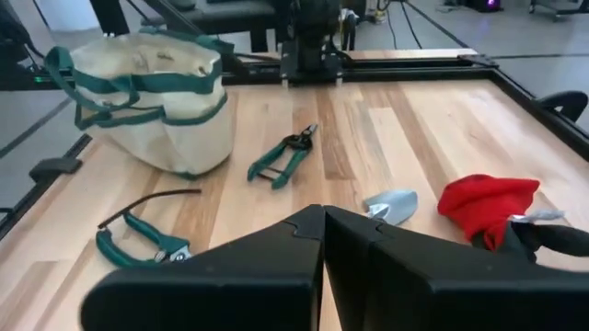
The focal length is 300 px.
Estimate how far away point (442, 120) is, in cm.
49.0
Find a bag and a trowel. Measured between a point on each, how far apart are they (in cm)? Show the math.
Bag: at (148, 95), depth ~ 31.8 cm
Trowel: at (389, 207), depth ~ 34.4 cm
Gap in the image plane ~ 29.3 cm
Depth gap = 34.4 - 31.8 = 2.6 cm
Total distance = sqrt(gap in the image plane**2 + depth gap**2) = sqrt(29.3**2 + 2.6**2) = 29.4 cm
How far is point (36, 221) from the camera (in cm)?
34.4
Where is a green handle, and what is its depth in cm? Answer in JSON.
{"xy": [170, 244], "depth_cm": 30.2}
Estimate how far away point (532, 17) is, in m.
3.78
